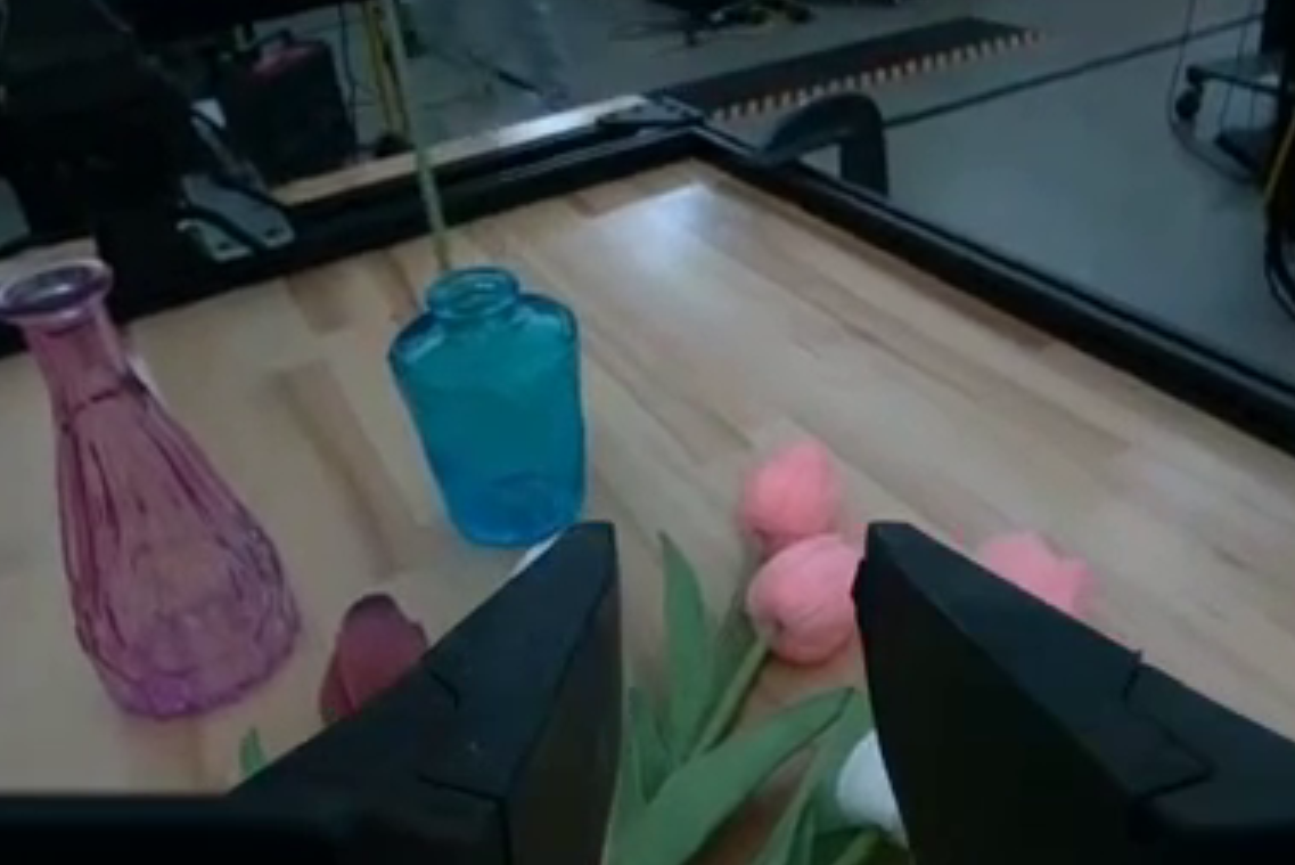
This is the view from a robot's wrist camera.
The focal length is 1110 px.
Operator: Width of the blue vase greater than 5 inches? Reply YES or NO.
Robot: NO
Operator: Please report the distance between the lens and the maroon tulip at (380, 644).
Robot: about 13.1 inches
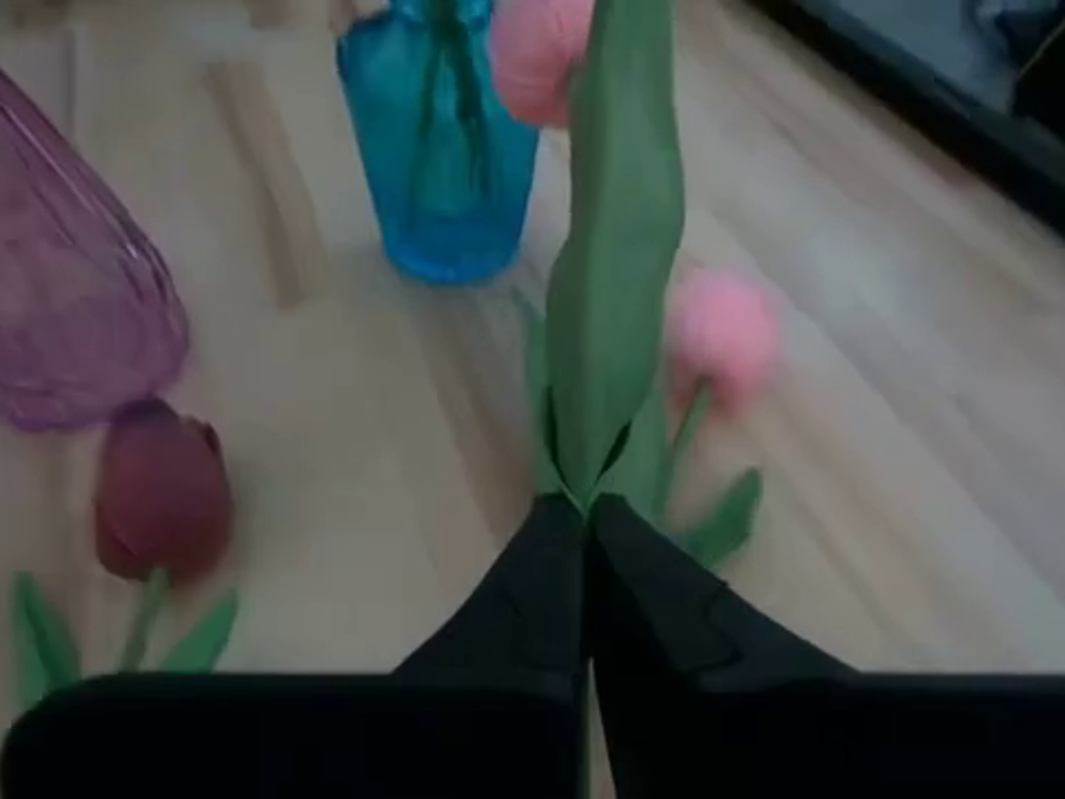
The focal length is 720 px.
Operator: Please report the distance between the lens and the blue vase.
Robot: about 8.6 inches
